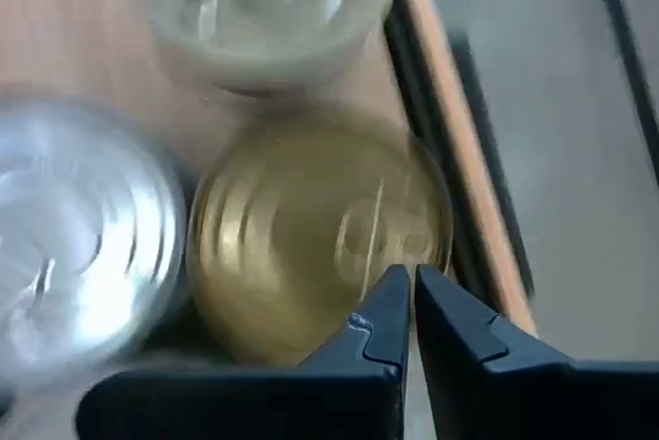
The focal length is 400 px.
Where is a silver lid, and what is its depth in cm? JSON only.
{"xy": [66, 232], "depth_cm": 12.4}
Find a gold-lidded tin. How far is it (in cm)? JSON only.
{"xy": [317, 238], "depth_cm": 13.6}
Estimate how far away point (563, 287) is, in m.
1.082
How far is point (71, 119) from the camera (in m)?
0.128
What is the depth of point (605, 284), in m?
1.115
